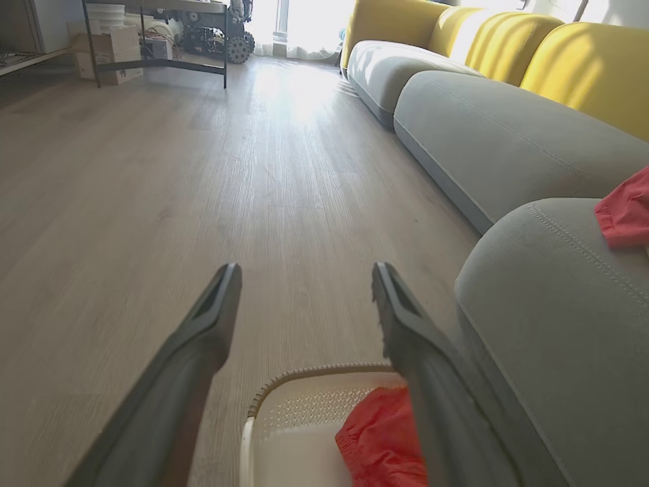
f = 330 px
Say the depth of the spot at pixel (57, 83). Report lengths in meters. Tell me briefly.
Maybe 1.737 metres.
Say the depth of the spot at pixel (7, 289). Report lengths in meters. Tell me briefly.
Maybe 0.650 metres.
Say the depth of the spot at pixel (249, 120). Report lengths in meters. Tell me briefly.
Maybe 1.688 metres.
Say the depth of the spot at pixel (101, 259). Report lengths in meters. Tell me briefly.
Maybe 0.757 metres.
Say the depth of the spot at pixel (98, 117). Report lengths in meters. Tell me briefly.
Maybe 1.427 metres.
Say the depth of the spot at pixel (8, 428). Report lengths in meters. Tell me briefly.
Maybe 0.463 metres.
